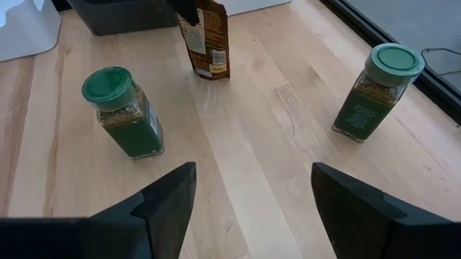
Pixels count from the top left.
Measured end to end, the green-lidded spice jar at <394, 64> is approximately 11.0 cm.
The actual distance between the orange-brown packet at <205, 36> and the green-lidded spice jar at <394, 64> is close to 20.8 cm.
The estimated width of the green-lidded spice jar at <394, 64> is 4.1 cm.
